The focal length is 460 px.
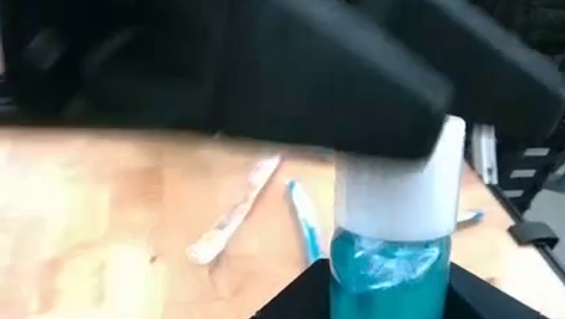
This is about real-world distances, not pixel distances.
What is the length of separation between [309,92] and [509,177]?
720 mm

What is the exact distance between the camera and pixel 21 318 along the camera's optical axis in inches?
12.77

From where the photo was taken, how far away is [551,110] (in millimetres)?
85

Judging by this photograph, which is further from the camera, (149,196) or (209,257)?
(149,196)

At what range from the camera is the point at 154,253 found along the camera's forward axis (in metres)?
0.384

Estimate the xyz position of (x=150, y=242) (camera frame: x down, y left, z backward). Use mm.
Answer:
(70, 110, -394)

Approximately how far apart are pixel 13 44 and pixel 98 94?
0.052ft

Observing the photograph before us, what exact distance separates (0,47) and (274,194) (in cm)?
38.1

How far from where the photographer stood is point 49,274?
1.168ft

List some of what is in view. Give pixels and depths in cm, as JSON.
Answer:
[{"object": "tube", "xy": [386, 305], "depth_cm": 7.7}]

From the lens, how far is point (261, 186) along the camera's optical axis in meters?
0.470

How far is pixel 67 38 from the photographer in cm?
9.2

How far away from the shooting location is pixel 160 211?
0.425 meters

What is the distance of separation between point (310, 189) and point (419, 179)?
1.337 feet

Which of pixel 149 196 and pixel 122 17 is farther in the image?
pixel 149 196

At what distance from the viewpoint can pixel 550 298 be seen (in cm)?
39.7

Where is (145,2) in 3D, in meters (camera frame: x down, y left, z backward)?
(-0.027, 0.023, -0.084)

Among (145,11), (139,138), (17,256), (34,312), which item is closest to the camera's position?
(145,11)
